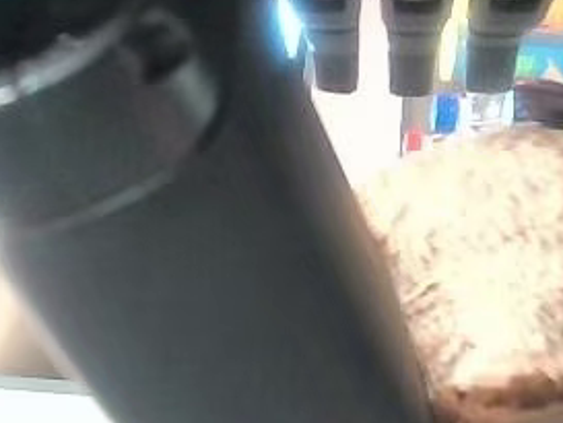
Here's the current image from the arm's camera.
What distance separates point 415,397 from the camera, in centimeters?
9.2
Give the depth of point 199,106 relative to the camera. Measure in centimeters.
5.6
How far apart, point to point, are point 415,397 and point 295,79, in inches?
2.1
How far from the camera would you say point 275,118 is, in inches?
2.4
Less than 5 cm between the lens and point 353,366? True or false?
false
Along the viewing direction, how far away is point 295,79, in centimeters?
6.4
